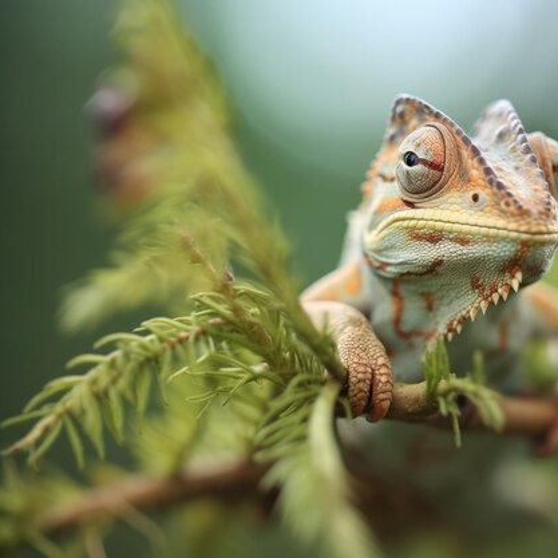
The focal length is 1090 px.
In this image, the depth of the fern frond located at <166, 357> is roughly 7.0 inches.
